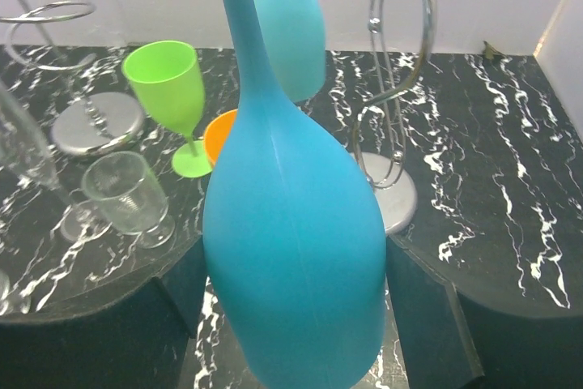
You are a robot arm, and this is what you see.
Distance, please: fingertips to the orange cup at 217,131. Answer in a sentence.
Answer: The orange cup at 217,131 is located 22.0 cm from the end effector's fingertips.
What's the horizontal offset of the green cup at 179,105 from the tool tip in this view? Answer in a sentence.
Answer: The side-to-side move that centers the gripper on the green cup at 179,105 is 13.4 cm to the left.
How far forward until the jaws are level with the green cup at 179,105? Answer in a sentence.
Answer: Along the tool axis, the green cup at 179,105 sits beyond the tool tip by 26.7 cm.
